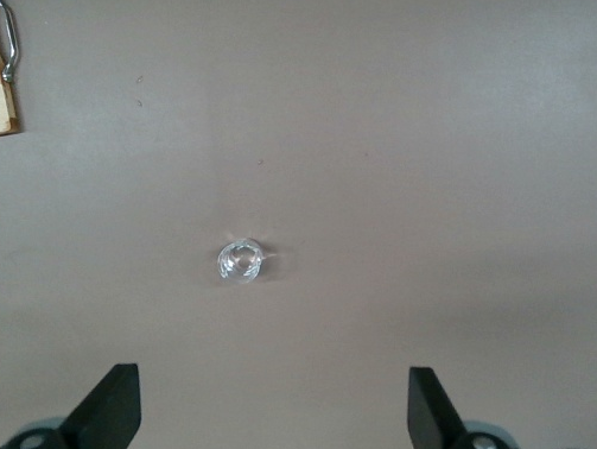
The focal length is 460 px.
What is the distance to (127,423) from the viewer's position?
0.149 meters

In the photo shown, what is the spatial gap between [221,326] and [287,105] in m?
0.294

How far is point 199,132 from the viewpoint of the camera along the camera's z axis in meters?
0.572

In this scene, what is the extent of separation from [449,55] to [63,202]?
518mm

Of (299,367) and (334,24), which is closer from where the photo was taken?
(334,24)

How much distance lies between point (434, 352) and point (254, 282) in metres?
0.250

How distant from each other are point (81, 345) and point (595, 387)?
0.674 m

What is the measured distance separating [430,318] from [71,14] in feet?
1.931

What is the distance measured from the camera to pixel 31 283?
60.2cm

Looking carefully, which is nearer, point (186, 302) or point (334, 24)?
point (334, 24)

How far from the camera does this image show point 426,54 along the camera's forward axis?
0.552 meters

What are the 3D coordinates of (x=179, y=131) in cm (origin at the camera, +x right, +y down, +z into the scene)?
(-14.8, -11.7, 57.3)

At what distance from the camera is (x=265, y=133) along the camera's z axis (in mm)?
570

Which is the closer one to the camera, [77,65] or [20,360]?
[77,65]

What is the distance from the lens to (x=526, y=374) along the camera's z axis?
594 mm

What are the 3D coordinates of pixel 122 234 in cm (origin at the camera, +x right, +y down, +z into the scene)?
(-22.4, 1.3, 59.1)

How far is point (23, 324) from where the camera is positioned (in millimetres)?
608

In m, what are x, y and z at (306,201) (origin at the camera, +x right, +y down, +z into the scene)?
(0.011, -0.029, 0.578)

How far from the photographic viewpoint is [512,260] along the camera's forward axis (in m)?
0.578

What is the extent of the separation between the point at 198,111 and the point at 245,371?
13.33 inches

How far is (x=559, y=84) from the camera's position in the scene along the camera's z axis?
0.551 metres
